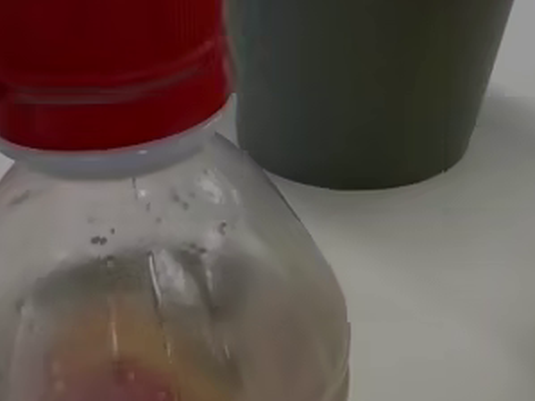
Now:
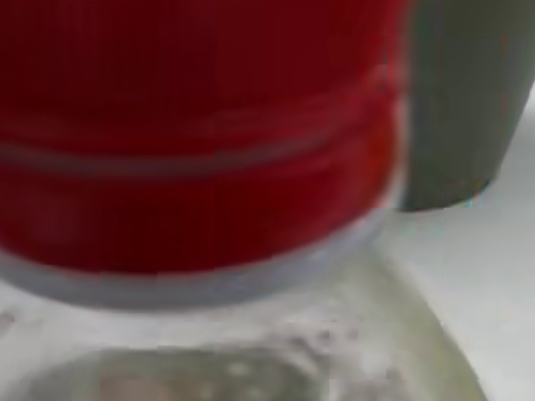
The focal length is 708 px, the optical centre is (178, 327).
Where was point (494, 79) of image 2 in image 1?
[453, 64]
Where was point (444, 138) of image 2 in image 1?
[411, 120]
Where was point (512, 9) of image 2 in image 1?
[463, 0]
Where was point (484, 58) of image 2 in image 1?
[441, 45]
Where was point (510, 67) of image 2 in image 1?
[467, 52]
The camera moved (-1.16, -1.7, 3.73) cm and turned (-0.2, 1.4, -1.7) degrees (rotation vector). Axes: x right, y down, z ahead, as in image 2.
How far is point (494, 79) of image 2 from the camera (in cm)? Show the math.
In image 1: (453, 64)
Lens distortion: small
Corrected for the turn = (453, 64) rotated by (0.2, -1.4, 1.7) degrees = (441, 72)
Shift in x = 441 − 494 = -53 px
Pixels from centre = 441 − 178 = 263 px
Depth = (focal length × move right − pixels from centre × move ahead) / shift = (708 × (-1.16) − 263 × 3.73) / (-53) = (-821.28 − 980.99) / (-53) = -1802.27 / (-53) = 34.0 cm
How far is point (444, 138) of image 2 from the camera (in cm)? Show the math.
In image 1: (411, 120)
Lens distortion: small
Corrected for the turn = (411, 120) rotated by (0.2, -1.4, 1.7) degrees = (398, 126)
Shift in x = 398 − 444 = -46 px
Pixels from centre = 398 − 178 = 220 px
Depth = (focal length × move right − pixels from centre × move ahead) / shift = (708 × (-1.16) − 220 × 3.73) / (-46) = (-821.28 − 820.6) / (-46) = -1641.88 / (-46) = 35.7 cm
